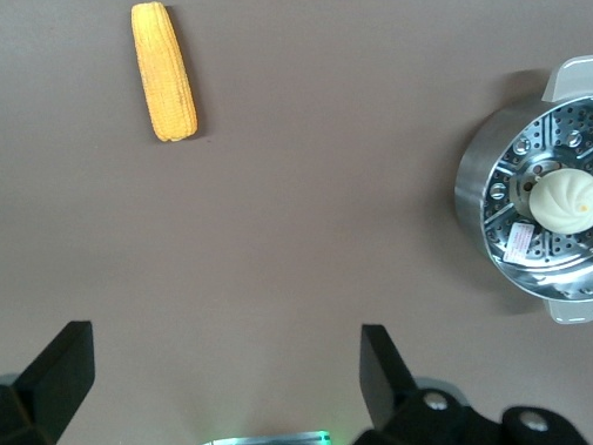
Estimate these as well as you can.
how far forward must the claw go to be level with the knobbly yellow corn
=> around 0.353 meters
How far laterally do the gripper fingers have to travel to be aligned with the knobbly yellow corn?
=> 0.097 meters to the left
